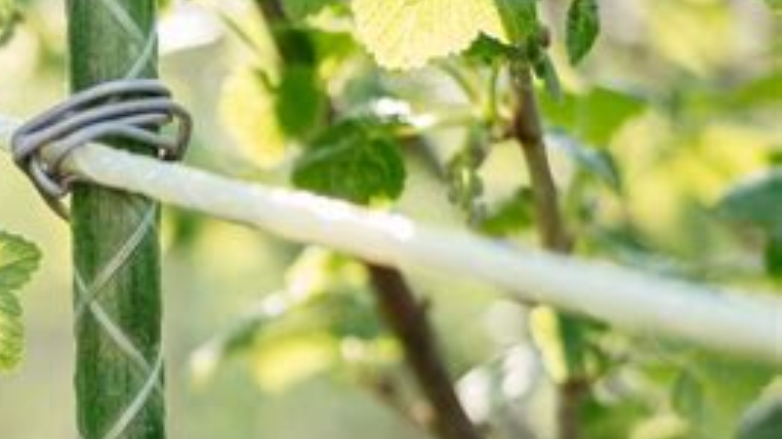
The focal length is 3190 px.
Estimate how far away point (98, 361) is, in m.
0.582
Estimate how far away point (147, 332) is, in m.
0.580
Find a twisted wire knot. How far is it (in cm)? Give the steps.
Position in the image: (98, 124)
Edges: (16, 159), (177, 103)
Apparent span = √((177 − 16)² + (159 − 103)²) = 170 px
Real span ≈ 3.0 cm
Depth = focal length × real span ÷ apparent span = 3190 × 3.0 ÷ 170 = 56.3 cm
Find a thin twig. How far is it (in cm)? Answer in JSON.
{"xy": [528, 156], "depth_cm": 63.3}
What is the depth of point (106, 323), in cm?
57.9
